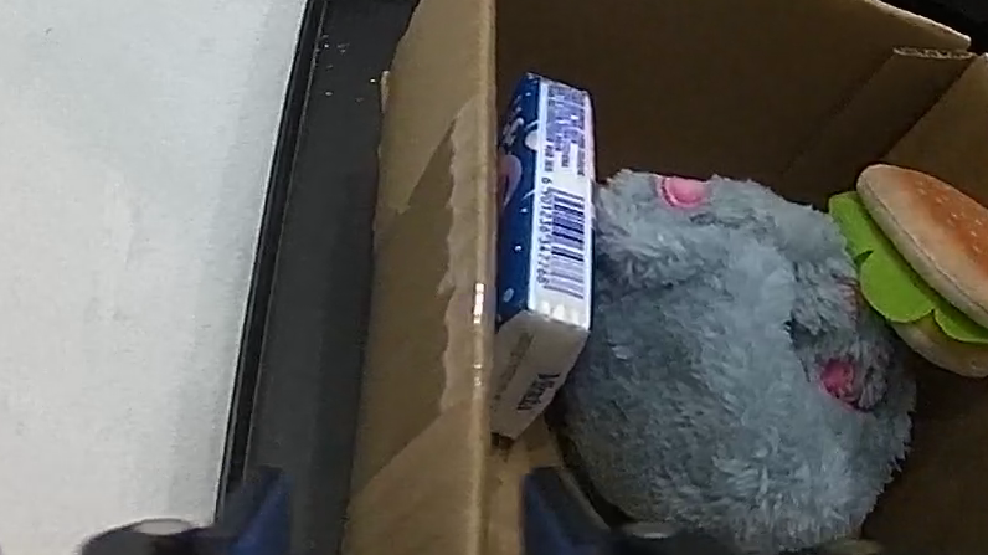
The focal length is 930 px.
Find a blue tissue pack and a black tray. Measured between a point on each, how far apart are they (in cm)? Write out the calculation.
Blue tissue pack: pixel (544, 235), depth ≈ 19.2 cm
Black tray: pixel (294, 235), depth ≈ 25.3 cm
Difference across the image ≈ 6.0 cm
Depth difference = 25.3 - 19.2 = 6.1 cm
Straight-line distance = sqrt(difference across the image^2 + depth difference^2) = sqrt(6.0^2 + 6.1^2) = 8.6 cm
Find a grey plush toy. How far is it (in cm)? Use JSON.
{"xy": [731, 359], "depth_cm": 18.2}
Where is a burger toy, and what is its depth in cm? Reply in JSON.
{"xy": [940, 272], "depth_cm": 17.5}
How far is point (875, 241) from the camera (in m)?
0.191
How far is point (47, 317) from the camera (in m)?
0.226
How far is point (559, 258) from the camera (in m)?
0.190
